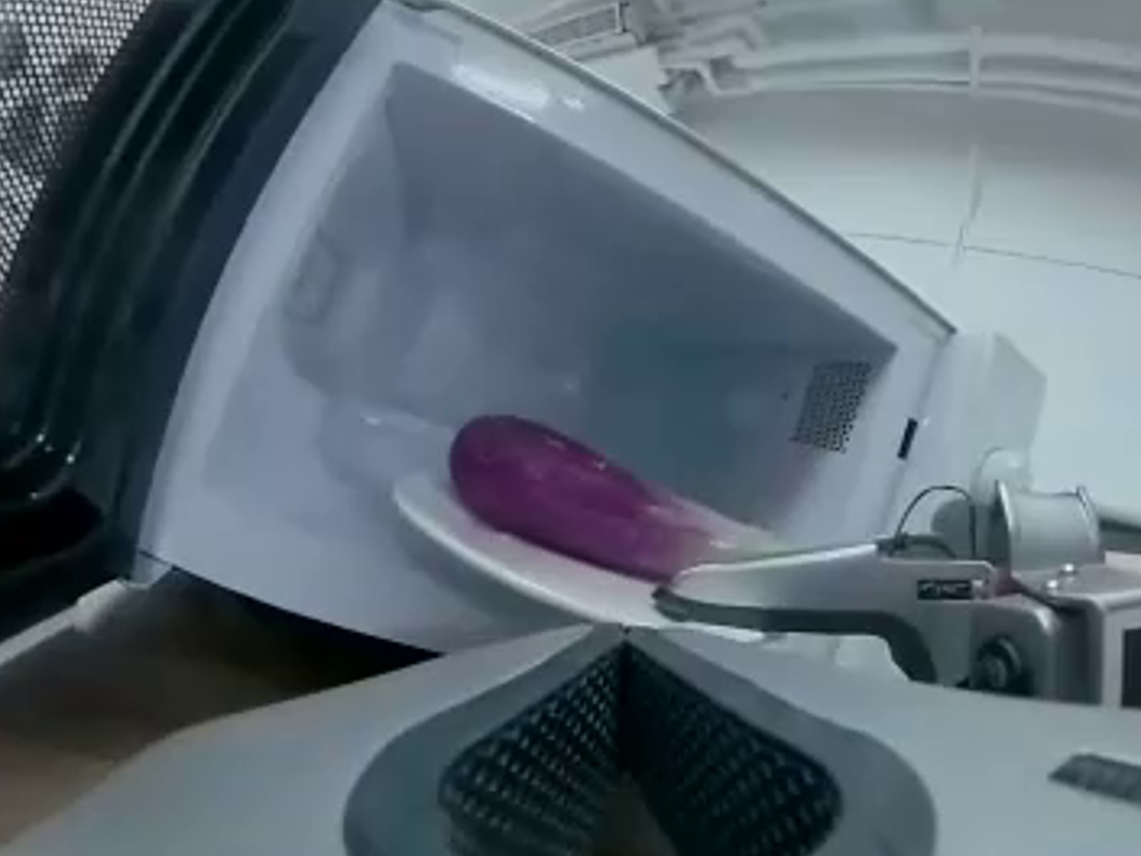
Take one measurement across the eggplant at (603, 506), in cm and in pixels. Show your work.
Real size ~ 4.1 cm
Endpoints: (583, 561), (619, 464)
Apparent size = sqrt((619 - 583)**2 + (561 - 464)**2) = 103 px
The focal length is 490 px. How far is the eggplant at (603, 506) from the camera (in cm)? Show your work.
Distance = focal length * real size / apparent size = 490 * 4.1 / 103 = 19.5 cm
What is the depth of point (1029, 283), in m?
1.657
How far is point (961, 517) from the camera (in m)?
0.158
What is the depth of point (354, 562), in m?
0.161
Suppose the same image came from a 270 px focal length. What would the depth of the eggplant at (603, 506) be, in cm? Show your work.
Distance = focal length * real size / apparent size = 270 * 4.1 / 103 = 10.7 cm
